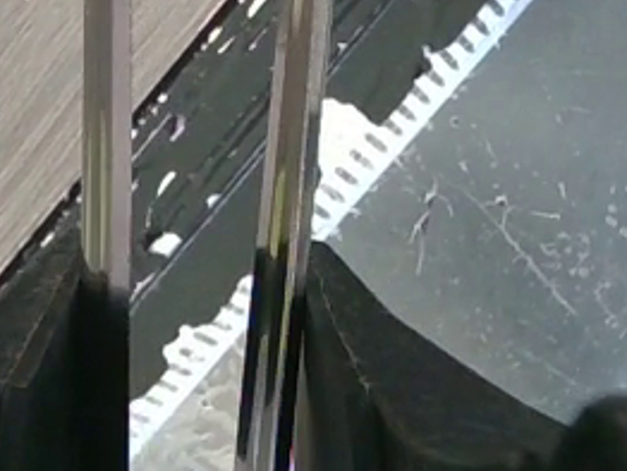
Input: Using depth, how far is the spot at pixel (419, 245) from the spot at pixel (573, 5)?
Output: Best guess: 6 inches.
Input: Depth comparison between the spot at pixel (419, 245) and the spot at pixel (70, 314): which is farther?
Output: The spot at pixel (419, 245) is farther.
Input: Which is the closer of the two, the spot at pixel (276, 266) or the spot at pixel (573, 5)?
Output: The closer one is the spot at pixel (276, 266).
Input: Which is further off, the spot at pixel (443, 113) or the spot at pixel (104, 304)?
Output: It would be the spot at pixel (443, 113).
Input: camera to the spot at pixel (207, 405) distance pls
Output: About 20 inches.
